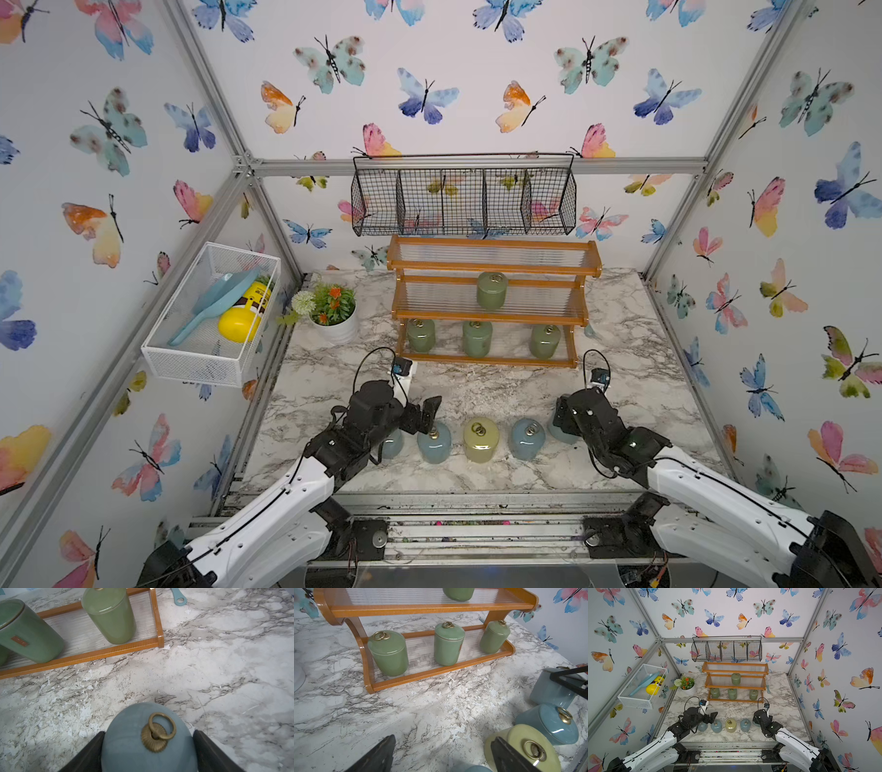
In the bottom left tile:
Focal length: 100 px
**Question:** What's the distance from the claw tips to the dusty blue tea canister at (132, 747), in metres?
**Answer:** roughly 0.027 meters

